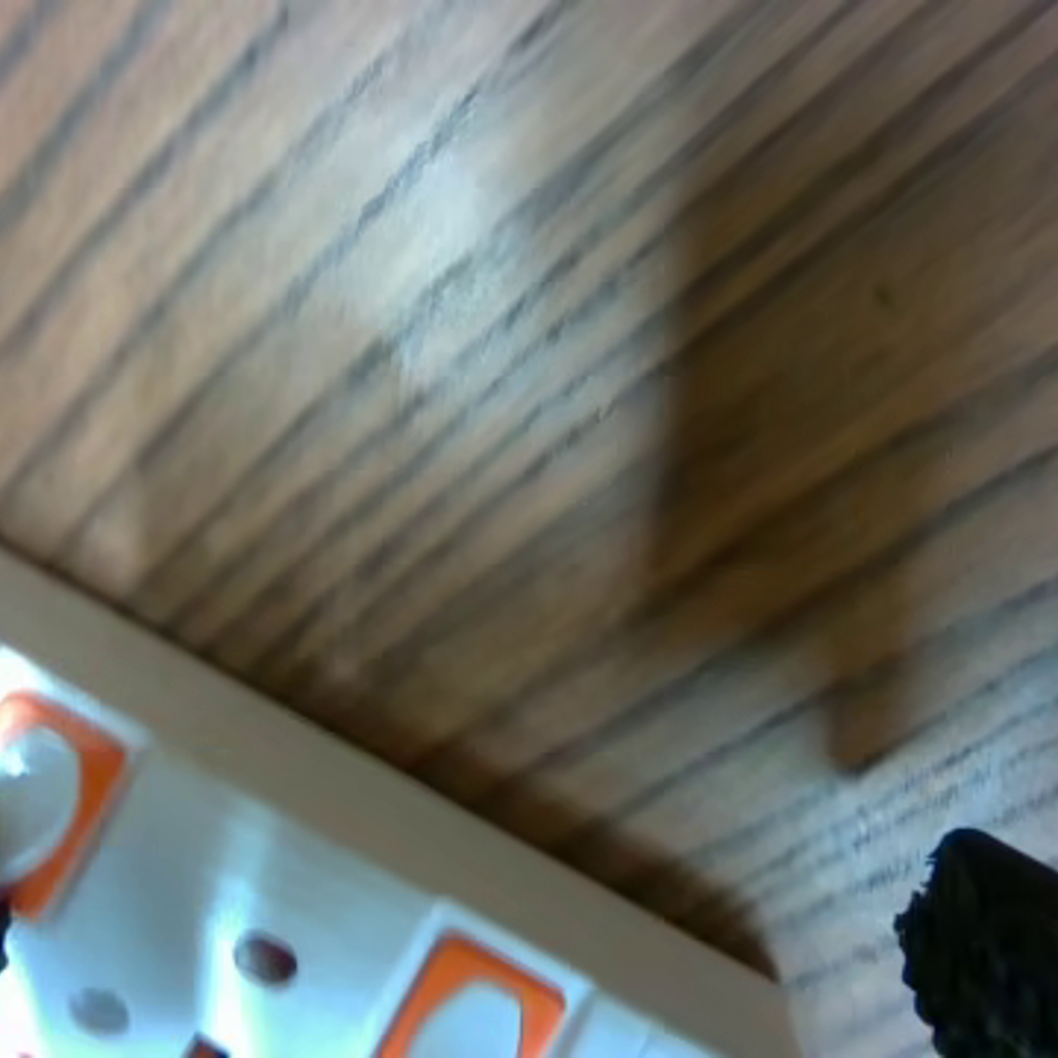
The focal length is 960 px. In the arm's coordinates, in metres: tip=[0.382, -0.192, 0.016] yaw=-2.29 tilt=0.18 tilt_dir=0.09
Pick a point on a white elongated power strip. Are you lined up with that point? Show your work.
White elongated power strip: at (277, 906)
Going straight down, the gripper lands at: (491, 755)
Gap right in the picture ≈ -0.020 m
Gap up in the picture ≈ -0.006 m
Picture right, in the arm's axes = (cos(yaw), sin(yaw)) = (cos(-2.29), sin(-2.29)) = (-0.659, -0.752)
Picture up, in the arm's axes = (-sin(yaw), cos(yaw)) = (0.752, -0.659)
Move = gap right × picture right + gap up × picture up = -0.020 × (-0.659, -0.752) + (-0.006) × (0.752, -0.659) = (0.009, 0.019) m
Target = tip + move = (0.382, -0.192) + (0.009, 0.019) = (0.391, -0.173) m
Distance to move = √(0.009² + 0.019²) = 0.021 m
Lined up (within 0.02 m)? 0.021 ≥ 0.02, so no
